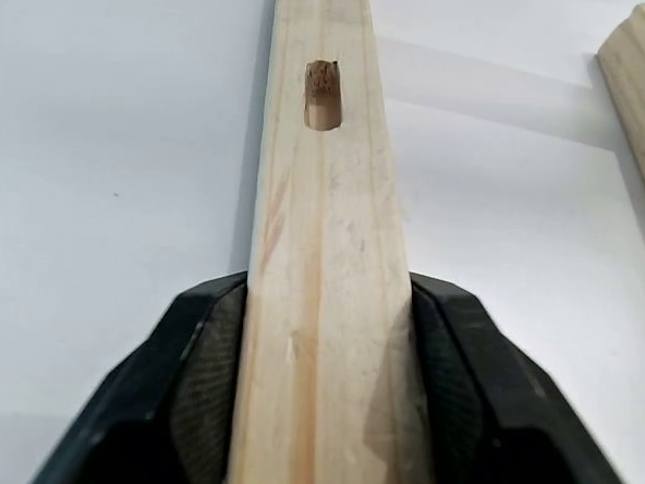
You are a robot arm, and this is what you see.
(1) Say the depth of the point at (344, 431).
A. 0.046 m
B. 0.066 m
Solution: B.
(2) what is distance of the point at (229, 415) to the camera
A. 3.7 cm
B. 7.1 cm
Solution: B.
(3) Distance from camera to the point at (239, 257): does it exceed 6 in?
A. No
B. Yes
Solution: A.
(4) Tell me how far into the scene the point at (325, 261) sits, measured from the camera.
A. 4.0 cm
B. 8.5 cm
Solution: B.
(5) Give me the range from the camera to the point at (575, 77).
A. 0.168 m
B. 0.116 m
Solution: A.
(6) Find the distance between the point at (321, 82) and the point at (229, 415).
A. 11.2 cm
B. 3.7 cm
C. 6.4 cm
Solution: A.
